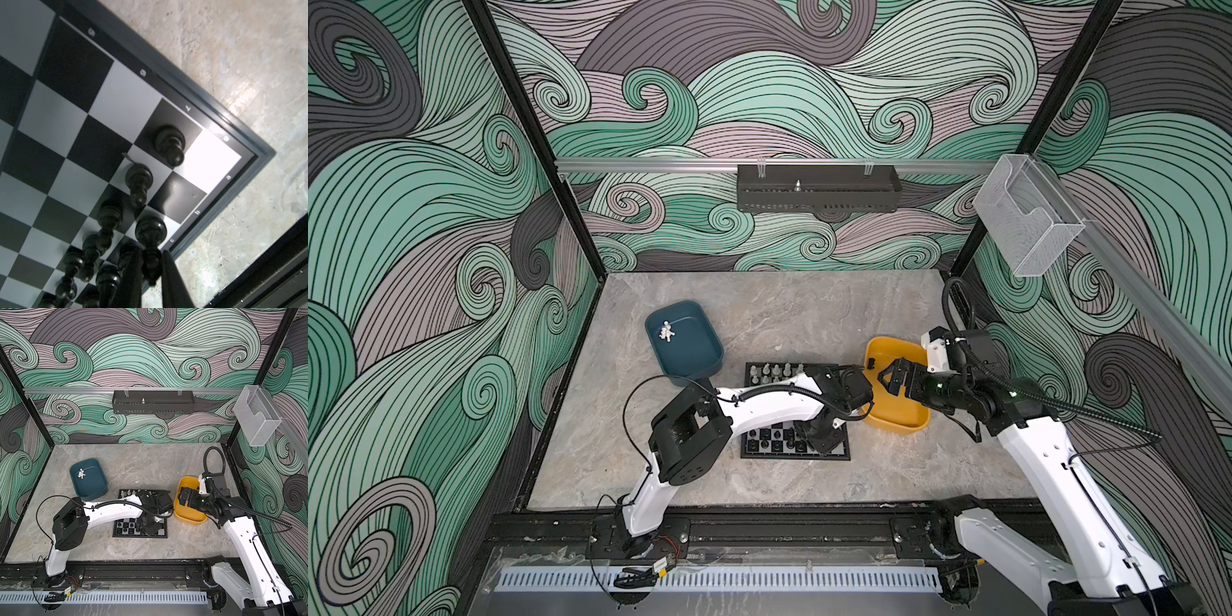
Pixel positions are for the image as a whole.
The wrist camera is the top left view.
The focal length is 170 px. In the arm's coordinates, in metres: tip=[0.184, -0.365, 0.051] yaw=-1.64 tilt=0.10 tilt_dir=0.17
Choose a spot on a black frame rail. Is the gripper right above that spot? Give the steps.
Black frame rail: at (307, 253)
Spot straight below the gripper: (148, 258)
Offset right in the picture ≈ 0.139 m
Offset up in the picture ≈ -0.045 m (as if seen from straight overhead; perspective puts the point's pixel above the landing spot)
Picture right, in the arm's axes = (cos(yaw), sin(yaw)) = (cos(-1.64), sin(-1.64)) = (-0.069, -0.998)
Picture up, in the arm's axes = (-sin(yaw), cos(yaw)) = (0.998, -0.069)
Move = offset right × picture right + offset up × picture up = 0.139 × (-0.069, -0.998) + (-0.045) × (0.998, -0.069) = (-0.055, -0.136) m
New position = tip + move = (0.184, -0.365) + (-0.055, -0.136) = (0.129, -0.501) m
Distance to move = √((-0.055)² + (-0.136)²) = 0.147 m
Lined up (within 0.02 m)? 0.147 ≥ 0.02, so no
